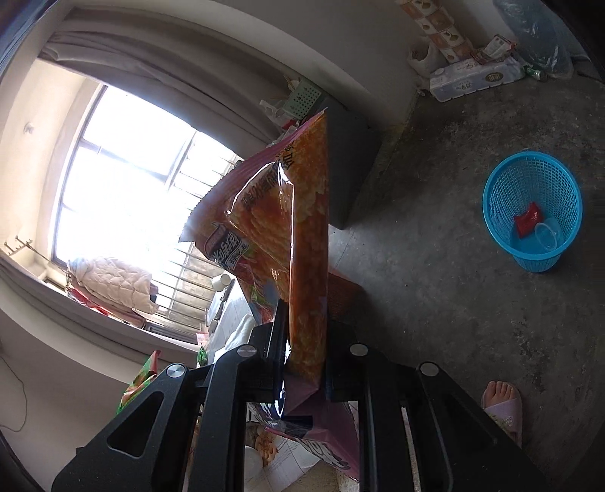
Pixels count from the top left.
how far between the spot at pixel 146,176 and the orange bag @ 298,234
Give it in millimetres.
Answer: 2526mm
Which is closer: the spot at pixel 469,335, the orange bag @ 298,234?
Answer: the orange bag @ 298,234
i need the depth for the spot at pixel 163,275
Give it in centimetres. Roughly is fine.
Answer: 223cm
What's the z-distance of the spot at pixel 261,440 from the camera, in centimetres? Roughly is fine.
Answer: 30cm
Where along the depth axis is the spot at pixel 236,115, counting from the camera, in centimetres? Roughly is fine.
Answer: 110cm
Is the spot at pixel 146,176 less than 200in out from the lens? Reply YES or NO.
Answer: YES
